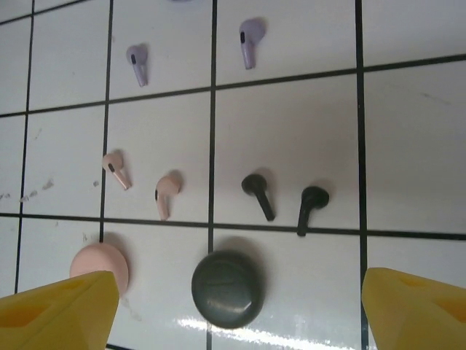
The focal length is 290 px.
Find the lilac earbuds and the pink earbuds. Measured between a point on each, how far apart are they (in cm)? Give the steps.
Lilac earbuds: pixel (249, 40), depth ≈ 19.8 cm
Pink earbuds: pixel (166, 191), depth ≈ 20.9 cm
Offset in the image plane ≈ 12.0 cm
Depth offset = 20.9 − 19.8 = 1.1 cm
Total distance = √(offset in the image plane² + depth offset²) = √(12.0² + 1.1²) = 12.1 cm
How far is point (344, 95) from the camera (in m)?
0.18
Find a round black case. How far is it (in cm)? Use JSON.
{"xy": [227, 288], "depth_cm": 17.9}
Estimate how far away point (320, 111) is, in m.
0.18
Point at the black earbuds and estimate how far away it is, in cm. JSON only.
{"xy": [258, 192], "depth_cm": 18.5}
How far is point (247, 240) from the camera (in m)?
0.20
